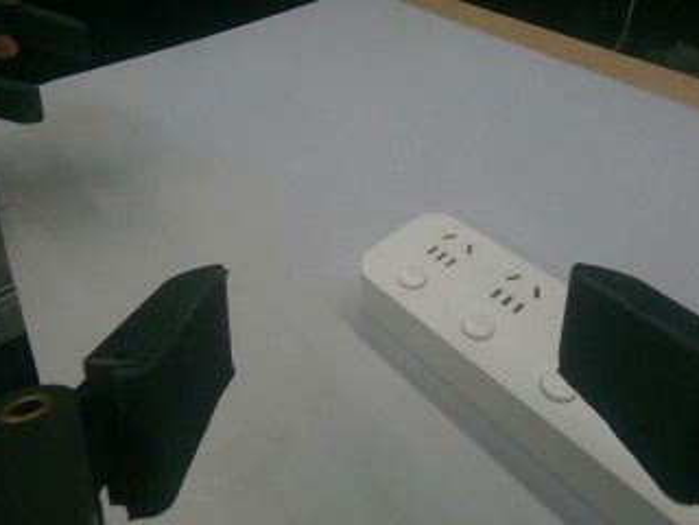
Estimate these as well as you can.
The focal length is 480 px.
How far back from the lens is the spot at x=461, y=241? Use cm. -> About 25.6 cm.
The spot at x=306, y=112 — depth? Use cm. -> About 42.5 cm.
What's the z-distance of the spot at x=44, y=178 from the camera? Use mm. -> About 375 mm.
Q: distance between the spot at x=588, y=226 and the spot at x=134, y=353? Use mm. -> About 302 mm.
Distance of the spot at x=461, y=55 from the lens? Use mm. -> About 491 mm.
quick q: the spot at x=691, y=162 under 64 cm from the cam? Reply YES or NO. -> YES.
